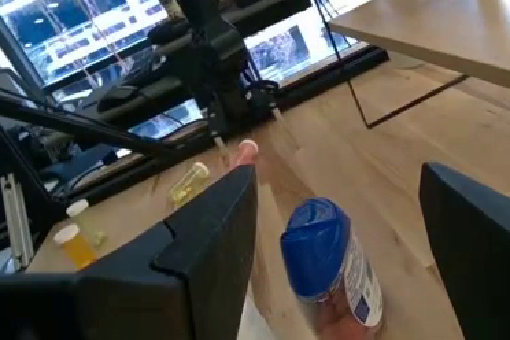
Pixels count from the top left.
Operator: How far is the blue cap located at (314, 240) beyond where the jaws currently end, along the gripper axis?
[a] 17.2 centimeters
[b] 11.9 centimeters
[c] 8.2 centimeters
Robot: b
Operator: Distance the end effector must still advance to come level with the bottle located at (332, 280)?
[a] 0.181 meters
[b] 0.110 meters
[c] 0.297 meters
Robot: b
